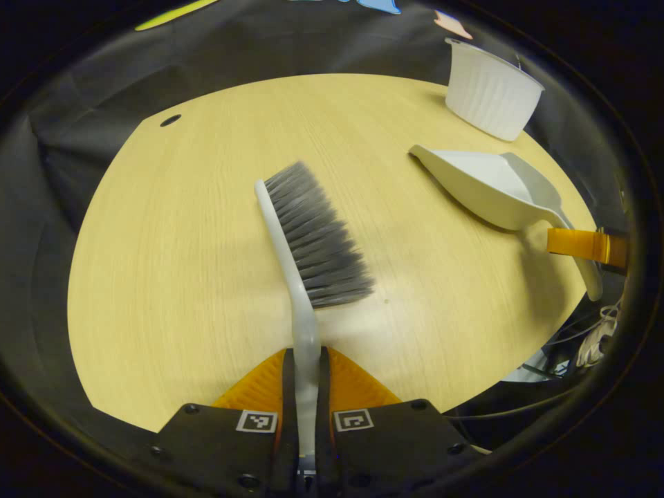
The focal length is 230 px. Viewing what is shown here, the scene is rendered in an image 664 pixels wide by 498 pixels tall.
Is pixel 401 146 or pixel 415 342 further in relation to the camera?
pixel 401 146

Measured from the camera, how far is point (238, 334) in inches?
5.40

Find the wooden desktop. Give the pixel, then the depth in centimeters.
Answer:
[186, 277], 15.3 centimeters

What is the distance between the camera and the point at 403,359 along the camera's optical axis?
0.14m

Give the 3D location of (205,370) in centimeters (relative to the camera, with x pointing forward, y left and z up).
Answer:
(12.1, 9.1, -10.4)

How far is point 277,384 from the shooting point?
0.09 metres

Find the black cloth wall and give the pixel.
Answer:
(89, 97)

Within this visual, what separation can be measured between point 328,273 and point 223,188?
14.4 centimetres

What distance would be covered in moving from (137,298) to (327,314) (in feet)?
0.57

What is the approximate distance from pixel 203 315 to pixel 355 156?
0.23 m

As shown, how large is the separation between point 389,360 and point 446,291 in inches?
3.01

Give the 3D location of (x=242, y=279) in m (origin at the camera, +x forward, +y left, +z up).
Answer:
(0.156, 0.067, -0.027)

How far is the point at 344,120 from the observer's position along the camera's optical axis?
0.26 meters

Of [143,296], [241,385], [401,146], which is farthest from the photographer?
[401,146]

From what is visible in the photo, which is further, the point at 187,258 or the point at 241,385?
the point at 187,258

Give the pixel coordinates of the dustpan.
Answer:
[490, 187]

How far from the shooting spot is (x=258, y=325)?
14.2 cm

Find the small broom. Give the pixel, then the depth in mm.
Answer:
(303, 242), 160 mm

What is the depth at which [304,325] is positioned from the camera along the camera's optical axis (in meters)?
0.13

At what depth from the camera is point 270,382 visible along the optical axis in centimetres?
8.8

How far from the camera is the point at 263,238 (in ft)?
0.57
